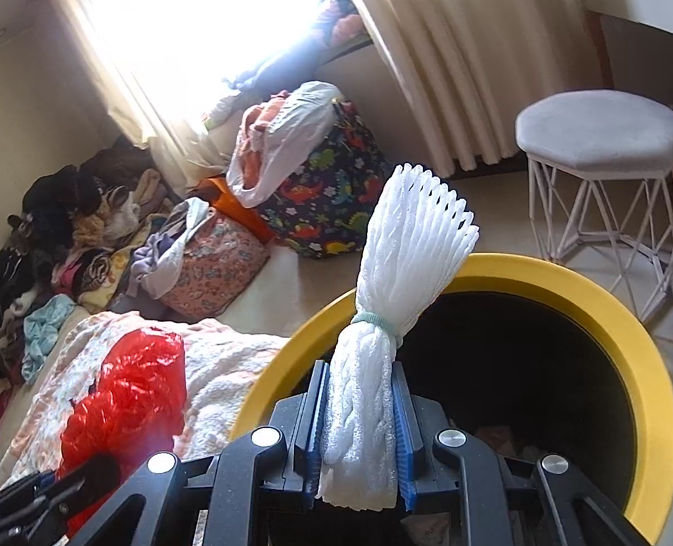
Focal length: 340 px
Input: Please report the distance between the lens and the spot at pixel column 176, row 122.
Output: roughly 57.5 in
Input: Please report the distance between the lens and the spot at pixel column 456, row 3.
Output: roughly 28.6 in
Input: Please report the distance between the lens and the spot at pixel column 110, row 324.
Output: roughly 23.8 in
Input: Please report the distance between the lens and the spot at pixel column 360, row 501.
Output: roughly 3.2 in
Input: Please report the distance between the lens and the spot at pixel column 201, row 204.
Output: roughly 58.0 in
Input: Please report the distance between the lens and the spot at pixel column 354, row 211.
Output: roughly 44.4 in
